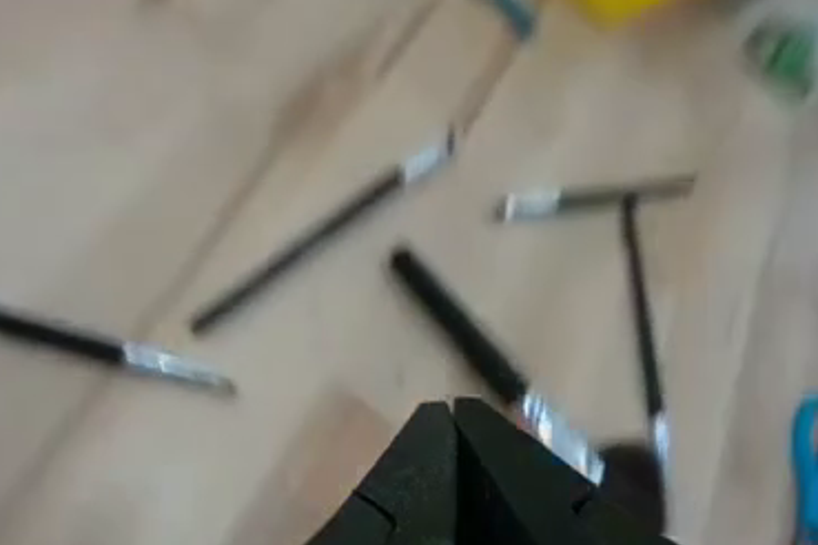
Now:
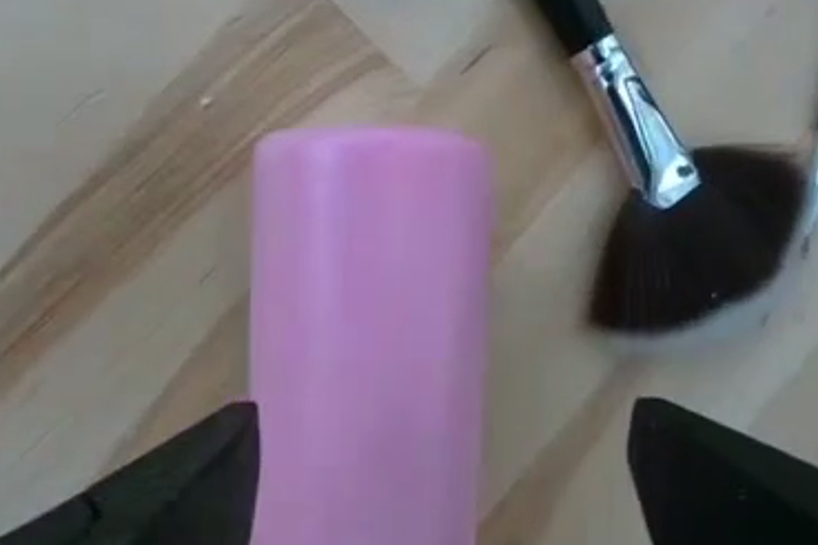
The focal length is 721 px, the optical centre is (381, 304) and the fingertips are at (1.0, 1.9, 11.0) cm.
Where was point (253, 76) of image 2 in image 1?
[327, 456]
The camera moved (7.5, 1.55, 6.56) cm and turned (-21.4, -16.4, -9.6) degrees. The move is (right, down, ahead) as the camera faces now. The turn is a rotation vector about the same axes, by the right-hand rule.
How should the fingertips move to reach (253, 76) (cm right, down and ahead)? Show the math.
In image 1: (327, 456)
Lens distortion: small
Corrected for the turn = (327, 456) rotated by (21.4, 16.4, 9.6) degrees = (535, 190)
Parallax in x = 535 − 253 = 282 px
Pixels from centre = 535 − 381 = 154 px
Depth = (focal length × move right − pixels from centre × move ahead) / parallax = (721 × 7.5 − 154 × 6.56) / 282 = (5407.5 − 1010.24) / 282 = 4397.26 / 282 = 15.6 cm
Right of the camera = (x − centre x) × depth / focal length = (253 − 381) × 15.6 / 721 = -2.8 cm
Down from the camera = (y − centre y) × depth / focal length = (76 − 304) × 15.6 / 721 = -4.9 cm
From the fingertips = (right, down, depth) − fingertips = (-2.8, -4.9, 15.6) − (1.0, 1.9, 11.0) = (-3.8, -6.8, 4.6) cm
Would closing now pinch that exact spot? no
